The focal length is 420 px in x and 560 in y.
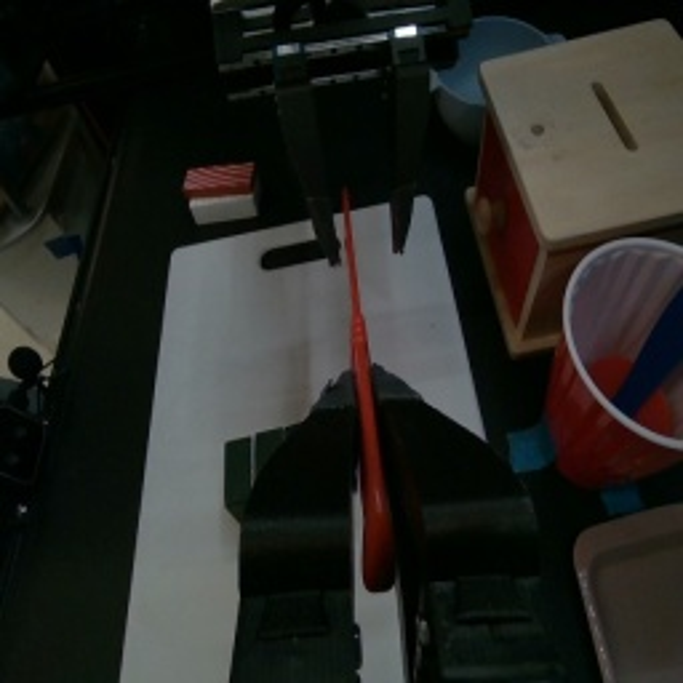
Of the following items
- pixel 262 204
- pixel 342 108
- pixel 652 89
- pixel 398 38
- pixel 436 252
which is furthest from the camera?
pixel 342 108

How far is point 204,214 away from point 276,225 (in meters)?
0.082

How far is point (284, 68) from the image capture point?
0.698 feet

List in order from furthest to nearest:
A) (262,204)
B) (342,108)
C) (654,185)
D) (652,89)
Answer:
(342,108) > (262,204) > (652,89) > (654,185)

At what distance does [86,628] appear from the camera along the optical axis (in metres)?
0.302

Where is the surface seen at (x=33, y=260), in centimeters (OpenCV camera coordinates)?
(-73.5, -14.6, 97.6)

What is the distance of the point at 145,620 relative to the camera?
0.300m

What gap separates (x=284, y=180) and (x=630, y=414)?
37.8 cm

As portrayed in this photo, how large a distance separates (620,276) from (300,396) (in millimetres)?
244

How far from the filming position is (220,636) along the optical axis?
289 mm

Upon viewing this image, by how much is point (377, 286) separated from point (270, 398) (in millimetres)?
128

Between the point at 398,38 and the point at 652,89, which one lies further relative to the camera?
the point at 652,89

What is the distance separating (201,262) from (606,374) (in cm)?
37.9

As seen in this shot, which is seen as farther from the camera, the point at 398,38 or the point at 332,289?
the point at 332,289

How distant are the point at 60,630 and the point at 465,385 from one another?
0.339 metres

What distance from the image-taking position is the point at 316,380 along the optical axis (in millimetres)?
367

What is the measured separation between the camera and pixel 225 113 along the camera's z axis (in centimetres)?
55.6

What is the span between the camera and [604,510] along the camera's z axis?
0.291 meters

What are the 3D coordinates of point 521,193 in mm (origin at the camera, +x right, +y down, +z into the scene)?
(124, -78, 291)

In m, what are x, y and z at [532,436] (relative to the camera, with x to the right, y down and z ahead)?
(0.145, 0.054, 0.320)

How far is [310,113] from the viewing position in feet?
0.718

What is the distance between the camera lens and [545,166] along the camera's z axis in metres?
0.290

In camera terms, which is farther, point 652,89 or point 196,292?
point 196,292
